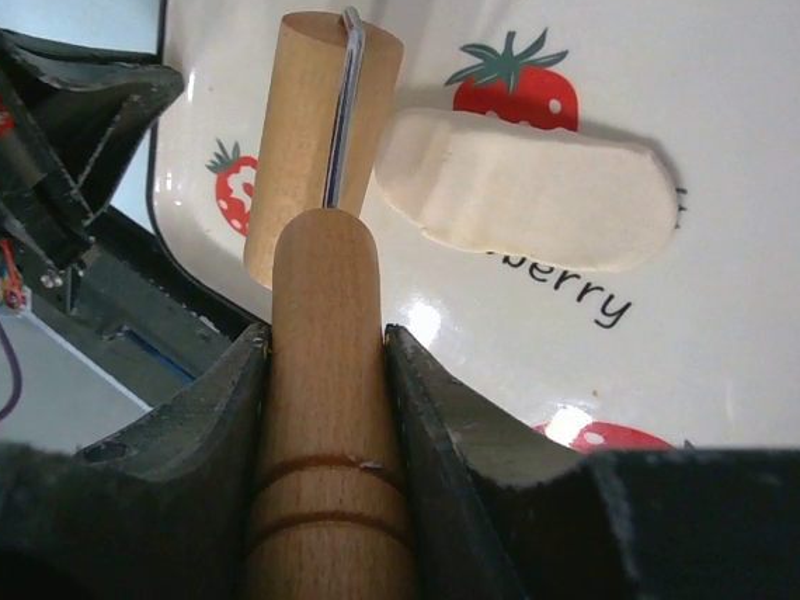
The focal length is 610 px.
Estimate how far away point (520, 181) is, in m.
0.229
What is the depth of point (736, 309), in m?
0.215
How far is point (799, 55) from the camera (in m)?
0.174
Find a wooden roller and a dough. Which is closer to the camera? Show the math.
Wooden roller: at (309, 51), depth ≈ 18.2 cm
Dough: at (557, 198), depth ≈ 22.5 cm
Compare the depths: 18.2 < 22.5
Closer to the camera: wooden roller
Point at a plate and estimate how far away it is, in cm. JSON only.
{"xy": [736, 34], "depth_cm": 17.9}
